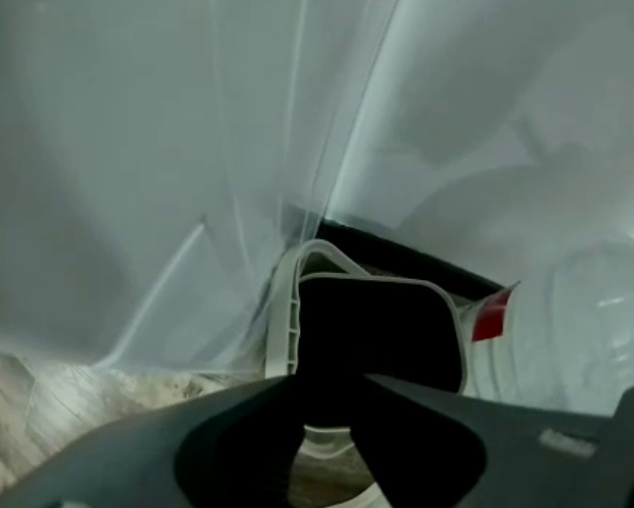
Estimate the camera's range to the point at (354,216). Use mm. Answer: The depth is 412 millimetres.
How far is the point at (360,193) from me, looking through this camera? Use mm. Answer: Maybe 359 millimetres.
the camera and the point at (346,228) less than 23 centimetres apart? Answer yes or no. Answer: No
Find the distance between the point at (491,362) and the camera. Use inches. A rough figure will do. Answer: Roughly 8 inches from the viewpoint.
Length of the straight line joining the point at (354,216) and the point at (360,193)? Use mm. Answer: That's roughly 61 millimetres.
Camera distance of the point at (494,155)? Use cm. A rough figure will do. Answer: Roughly 23 centimetres from the viewpoint.
